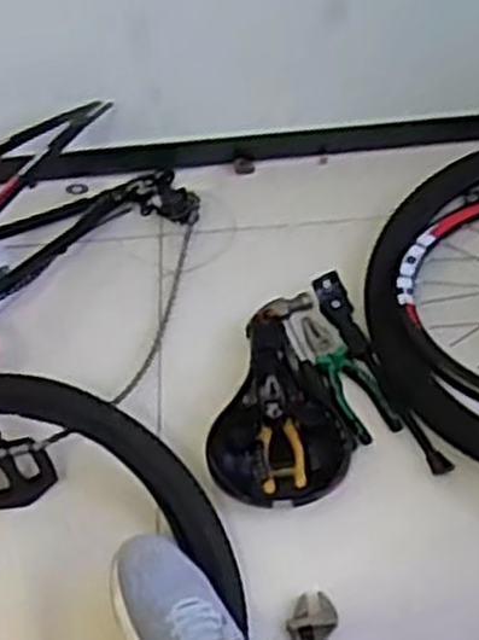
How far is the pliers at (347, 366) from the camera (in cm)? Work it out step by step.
Opposite edges: (300, 320), (371, 437)
Actual size across the view ~ 16.5 cm
Apparent size = sqrt((371 - 300)**2 + (437 - 320)**2) = 137 px
Focal length ~ 940 px
Distance from the camera = focal length * actual size / apparent size = 940 * 16.5 / 137 = 113.2 cm
